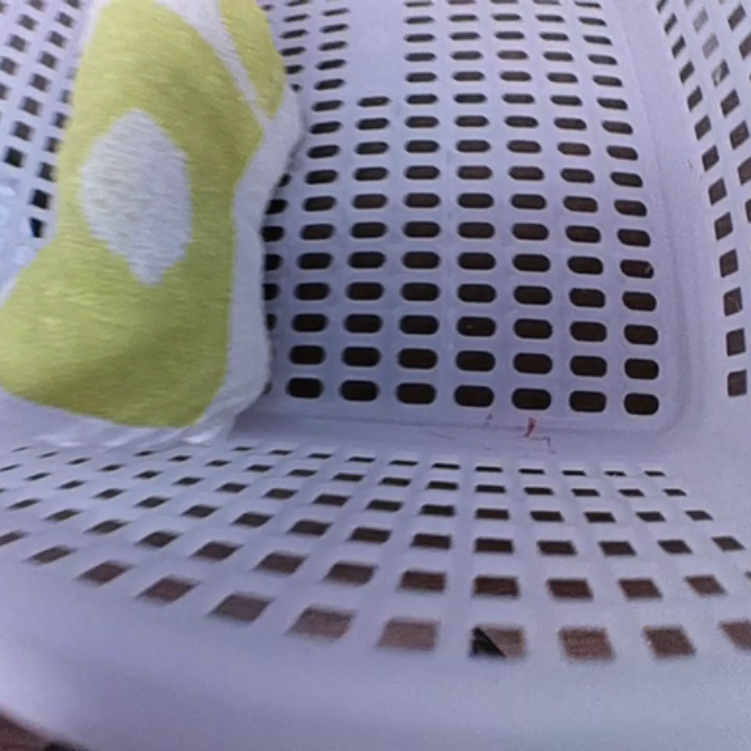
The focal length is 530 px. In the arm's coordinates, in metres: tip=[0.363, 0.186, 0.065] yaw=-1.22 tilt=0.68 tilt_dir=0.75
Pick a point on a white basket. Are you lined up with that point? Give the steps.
White basket: at (517, 449)
Where the gripper would land if lowered straight down: (368, 603)
Error right in the image ~ 0.042 m
Error up in the image ~ 0.041 m
Image right, in the arm's axes = (cos(yaw), sin(yaw)) = (cos(-1.22), sin(-1.22)) = (0.344, -0.939)
Image up, in the arm's axes = (-sin(yaw), cos(yaw)) = (0.939, 0.344)
Move = error right * image right + error up * image up = 0.042 * (0.344, -0.939) + 0.041 * (0.939, 0.344) = (0.053, -0.025) m
Goal = tip + move = (0.363, 0.186) + (0.053, -0.025) = (0.416, 0.161) m
Distance to move = sqrt(0.053**2 + (-0.025)**2) = 0.059 m
Lined up (within 0.02 m)? 0.059 >= 0.02, so no
